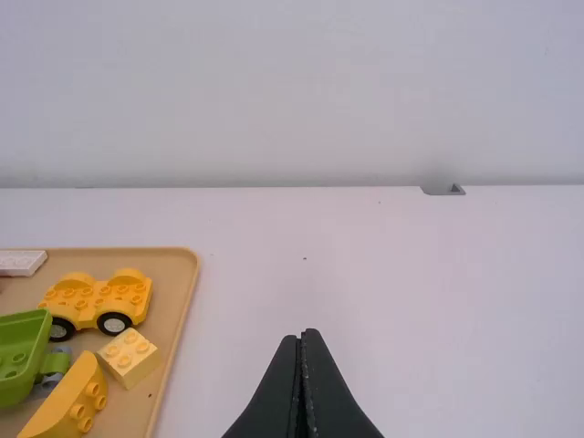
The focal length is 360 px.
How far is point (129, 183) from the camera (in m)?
0.58
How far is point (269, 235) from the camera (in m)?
0.45
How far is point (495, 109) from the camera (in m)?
0.54
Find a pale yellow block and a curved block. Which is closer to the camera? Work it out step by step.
Pale yellow block: at (130, 357), depth ≈ 27.7 cm
Curved block: at (69, 401), depth ≈ 23.8 cm
Compare the depths: 23.8 < 27.7
Closer to the camera: curved block
